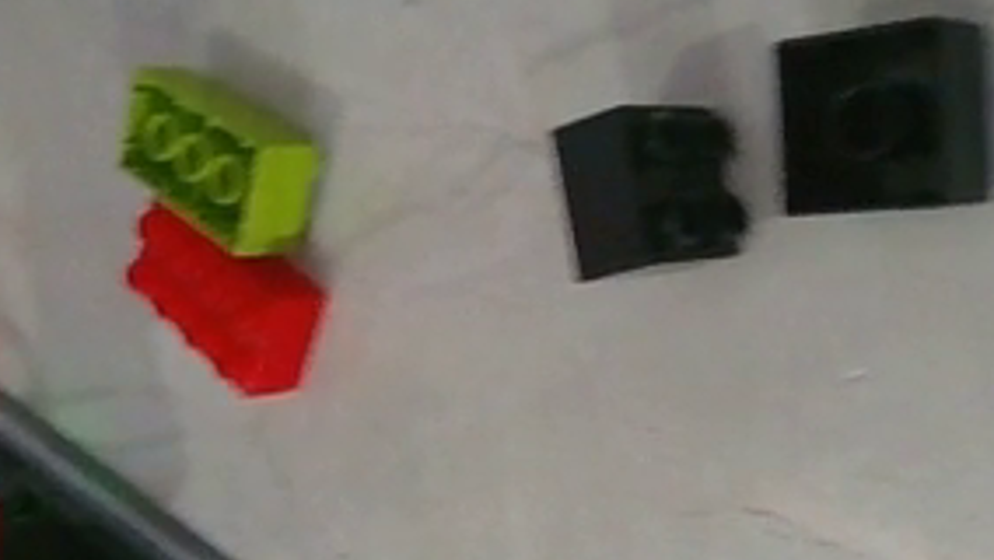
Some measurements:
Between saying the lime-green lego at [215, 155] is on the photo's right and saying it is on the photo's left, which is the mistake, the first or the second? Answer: the first
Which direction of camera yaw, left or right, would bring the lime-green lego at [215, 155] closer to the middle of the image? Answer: left
